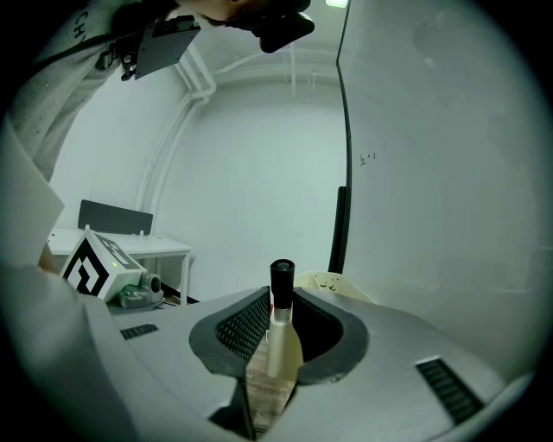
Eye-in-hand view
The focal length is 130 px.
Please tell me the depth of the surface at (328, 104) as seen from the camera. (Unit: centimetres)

approximately 149.2 centimetres

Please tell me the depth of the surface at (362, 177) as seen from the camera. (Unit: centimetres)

approximately 18.5 centimetres

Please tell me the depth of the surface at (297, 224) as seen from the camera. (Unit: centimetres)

approximately 133.8 centimetres

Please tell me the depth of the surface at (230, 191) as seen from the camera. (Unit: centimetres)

approximately 147.7 centimetres

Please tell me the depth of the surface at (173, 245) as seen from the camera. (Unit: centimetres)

approximately 122.6 centimetres

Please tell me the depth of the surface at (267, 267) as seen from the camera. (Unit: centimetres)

approximately 132.1 centimetres

